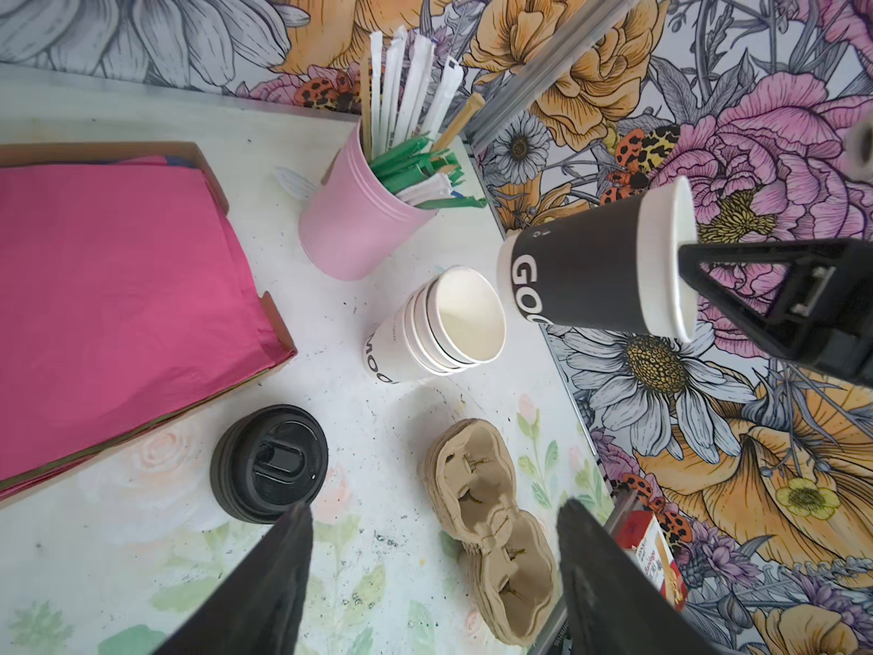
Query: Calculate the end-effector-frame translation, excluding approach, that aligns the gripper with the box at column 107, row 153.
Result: Left: 27.0 centimetres; up: 6.5 centimetres
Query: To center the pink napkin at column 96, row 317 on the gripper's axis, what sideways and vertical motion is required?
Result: Left: 24.9 centimetres; down: 3.2 centimetres
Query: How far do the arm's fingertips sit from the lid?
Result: 25.7 centimetres
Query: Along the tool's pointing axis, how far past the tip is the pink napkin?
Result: 17.6 centimetres
